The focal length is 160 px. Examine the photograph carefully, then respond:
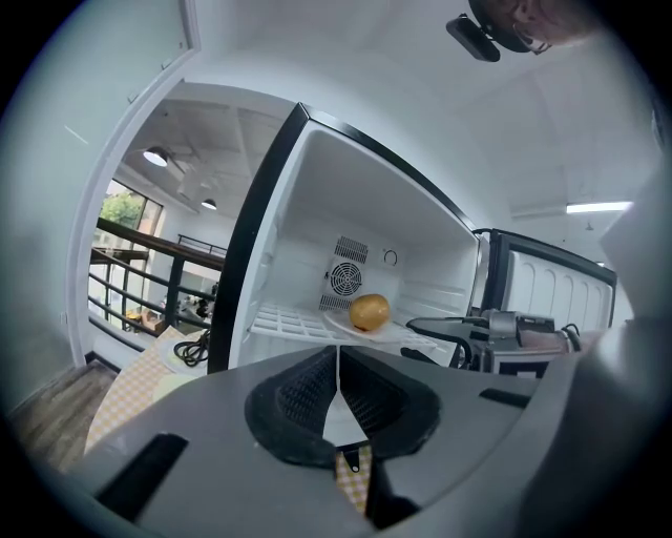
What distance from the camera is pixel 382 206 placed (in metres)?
0.266

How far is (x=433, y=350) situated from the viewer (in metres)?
0.296

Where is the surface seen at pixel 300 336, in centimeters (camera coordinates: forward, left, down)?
(18.8, 4.6, 8.6)

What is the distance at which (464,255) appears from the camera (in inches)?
11.38

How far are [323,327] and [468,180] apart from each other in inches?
89.04

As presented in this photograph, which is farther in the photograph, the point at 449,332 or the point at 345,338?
the point at 345,338

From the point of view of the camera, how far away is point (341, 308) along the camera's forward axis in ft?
1.292

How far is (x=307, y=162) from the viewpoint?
0.191m

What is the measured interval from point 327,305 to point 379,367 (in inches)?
12.18

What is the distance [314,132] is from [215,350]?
0.810ft

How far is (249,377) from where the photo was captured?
0.061 meters

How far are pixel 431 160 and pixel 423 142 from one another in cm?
18.2

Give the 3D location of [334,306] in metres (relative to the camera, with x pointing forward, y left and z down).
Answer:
(0.386, 0.008, 0.094)

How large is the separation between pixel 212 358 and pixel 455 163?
2191mm

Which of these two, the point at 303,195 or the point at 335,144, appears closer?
the point at 335,144

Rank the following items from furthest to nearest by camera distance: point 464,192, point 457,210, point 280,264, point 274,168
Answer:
point 464,192
point 280,264
point 457,210
point 274,168

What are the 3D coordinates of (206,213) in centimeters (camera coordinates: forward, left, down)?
(339.0, 349.0, -145.3)

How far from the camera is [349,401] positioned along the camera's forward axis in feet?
0.298

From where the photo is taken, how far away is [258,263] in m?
0.132

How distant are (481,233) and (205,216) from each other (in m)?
5.119

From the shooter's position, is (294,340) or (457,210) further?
(457,210)

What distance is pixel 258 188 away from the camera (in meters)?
0.125

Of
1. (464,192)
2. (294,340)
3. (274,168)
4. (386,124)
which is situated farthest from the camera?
(464,192)
